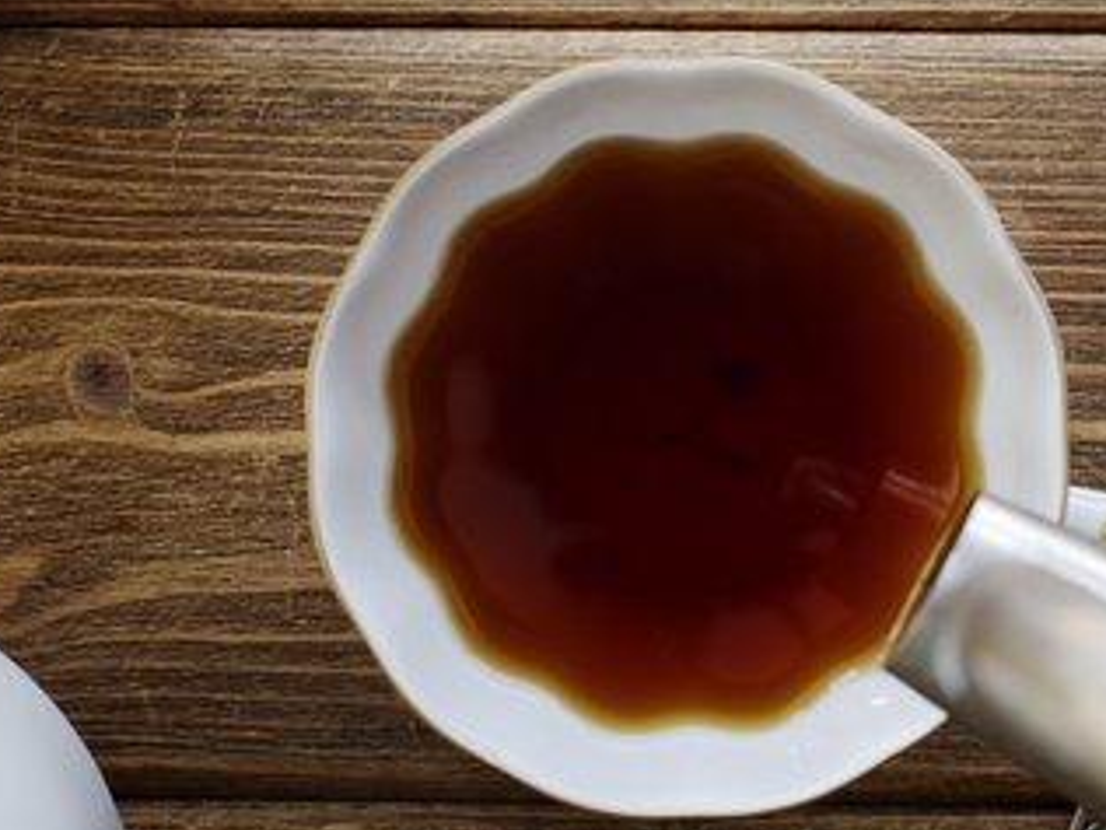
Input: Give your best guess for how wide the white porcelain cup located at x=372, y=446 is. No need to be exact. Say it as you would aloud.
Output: one hundred one millimetres
